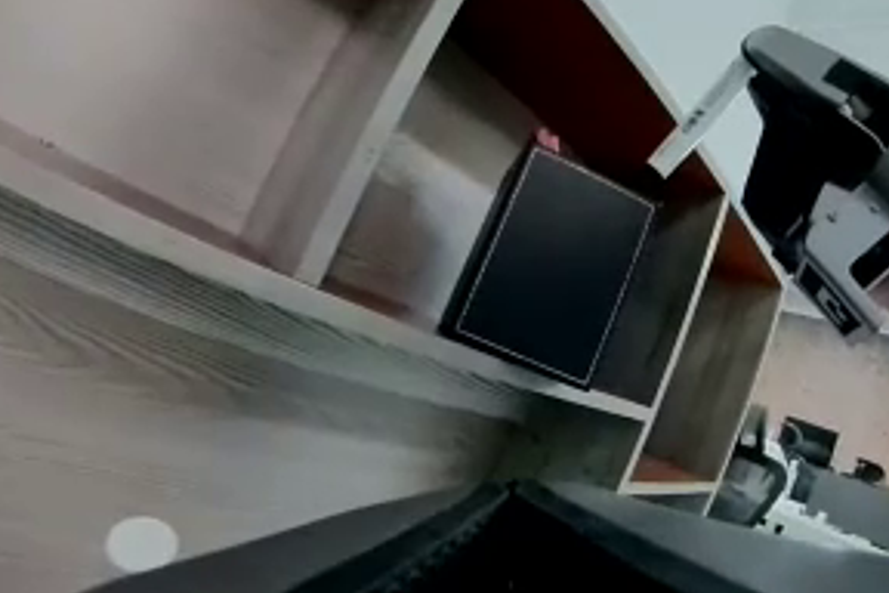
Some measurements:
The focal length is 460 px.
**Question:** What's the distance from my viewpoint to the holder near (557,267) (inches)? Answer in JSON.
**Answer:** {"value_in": 9.9}

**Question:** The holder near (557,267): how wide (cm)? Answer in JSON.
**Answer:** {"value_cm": 9.0}

